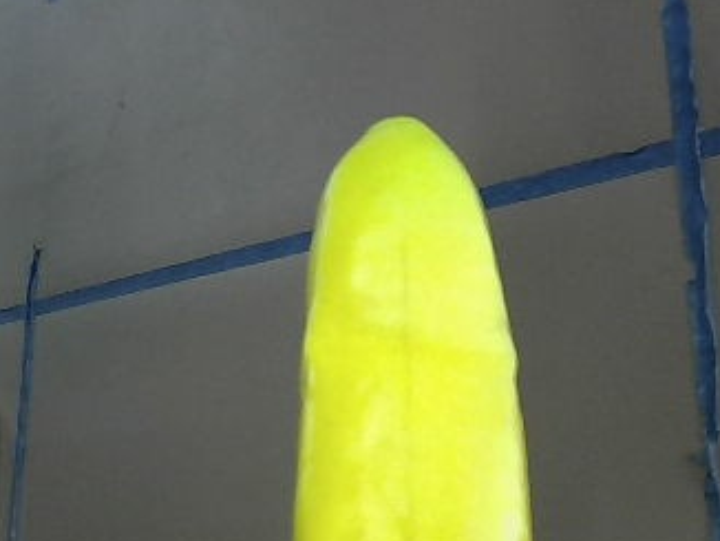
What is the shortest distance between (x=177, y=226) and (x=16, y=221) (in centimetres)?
15.6

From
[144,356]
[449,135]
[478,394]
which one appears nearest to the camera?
[478,394]

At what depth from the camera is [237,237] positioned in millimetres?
509

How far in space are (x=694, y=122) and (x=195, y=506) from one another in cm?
28.5

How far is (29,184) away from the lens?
639 millimetres

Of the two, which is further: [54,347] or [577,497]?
[54,347]

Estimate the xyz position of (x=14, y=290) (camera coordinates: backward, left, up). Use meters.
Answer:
(-0.626, 0.214, -0.012)

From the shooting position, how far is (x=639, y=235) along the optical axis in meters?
0.376

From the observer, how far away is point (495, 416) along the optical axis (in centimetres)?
11.7

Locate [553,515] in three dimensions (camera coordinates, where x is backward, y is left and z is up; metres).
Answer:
(-0.373, -0.070, -0.090)

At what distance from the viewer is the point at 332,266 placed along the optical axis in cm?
12.7

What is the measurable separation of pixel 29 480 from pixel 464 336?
0.511m

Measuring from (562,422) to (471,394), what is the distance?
0.891 feet

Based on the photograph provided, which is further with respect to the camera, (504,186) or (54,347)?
(54,347)

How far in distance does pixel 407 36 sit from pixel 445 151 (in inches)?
13.31

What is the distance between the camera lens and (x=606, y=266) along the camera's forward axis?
1.251 ft

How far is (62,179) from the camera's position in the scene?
61.7 centimetres

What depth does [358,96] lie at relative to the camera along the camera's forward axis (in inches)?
18.82

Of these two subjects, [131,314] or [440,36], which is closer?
[440,36]

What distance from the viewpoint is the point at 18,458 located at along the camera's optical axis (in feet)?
1.931

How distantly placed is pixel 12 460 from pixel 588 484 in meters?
0.365

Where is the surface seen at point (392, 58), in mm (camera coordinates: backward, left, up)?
(-470, -14, 97)

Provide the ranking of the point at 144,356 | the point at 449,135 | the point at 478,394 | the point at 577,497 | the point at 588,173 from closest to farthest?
the point at 478,394 < the point at 577,497 < the point at 588,173 < the point at 449,135 < the point at 144,356
